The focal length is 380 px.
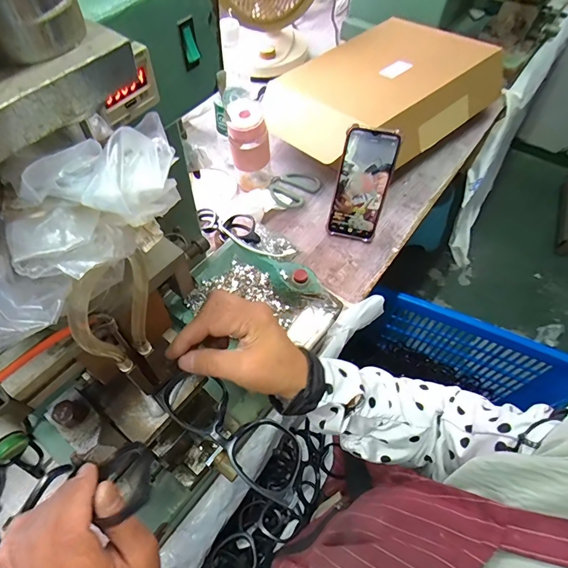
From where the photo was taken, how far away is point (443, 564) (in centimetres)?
21.5

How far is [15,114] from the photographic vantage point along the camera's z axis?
116 millimetres

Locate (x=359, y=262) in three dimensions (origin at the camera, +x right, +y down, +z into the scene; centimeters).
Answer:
(12.1, -3.3, 62.7)

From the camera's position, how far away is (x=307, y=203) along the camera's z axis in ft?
2.28

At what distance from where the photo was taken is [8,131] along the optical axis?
11.7cm

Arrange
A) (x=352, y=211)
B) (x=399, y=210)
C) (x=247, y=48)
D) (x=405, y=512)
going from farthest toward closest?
1. (x=247, y=48)
2. (x=399, y=210)
3. (x=352, y=211)
4. (x=405, y=512)

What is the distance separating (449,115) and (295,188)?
0.33 metres

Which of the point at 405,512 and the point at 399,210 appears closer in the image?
the point at 405,512

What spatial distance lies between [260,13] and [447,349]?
0.97 meters

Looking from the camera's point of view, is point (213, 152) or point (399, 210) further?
point (213, 152)

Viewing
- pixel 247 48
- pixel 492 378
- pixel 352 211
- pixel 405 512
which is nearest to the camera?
pixel 405 512

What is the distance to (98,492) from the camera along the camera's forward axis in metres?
0.21

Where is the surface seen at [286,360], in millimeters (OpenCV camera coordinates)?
(1, 60, 290)

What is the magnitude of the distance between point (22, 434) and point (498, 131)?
1031mm

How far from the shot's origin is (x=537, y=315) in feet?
4.94

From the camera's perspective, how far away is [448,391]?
0.38m

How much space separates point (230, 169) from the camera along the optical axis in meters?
0.74

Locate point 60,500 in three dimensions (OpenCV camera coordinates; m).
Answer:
(-0.132, 0.128, 0.204)

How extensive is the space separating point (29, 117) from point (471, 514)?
304 millimetres

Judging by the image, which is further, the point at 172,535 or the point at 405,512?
the point at 172,535

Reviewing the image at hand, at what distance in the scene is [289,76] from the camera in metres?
0.78

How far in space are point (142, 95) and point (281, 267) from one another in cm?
30.7

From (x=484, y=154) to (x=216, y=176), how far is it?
2.017 feet
